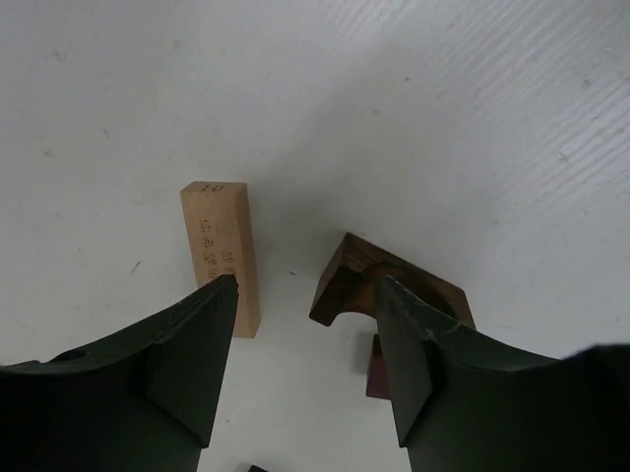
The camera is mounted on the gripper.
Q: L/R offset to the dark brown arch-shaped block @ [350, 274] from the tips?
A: right by 1.9 centimetres
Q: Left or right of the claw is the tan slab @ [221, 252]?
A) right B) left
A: B)
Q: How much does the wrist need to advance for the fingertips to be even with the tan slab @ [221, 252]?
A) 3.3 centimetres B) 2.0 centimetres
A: B)
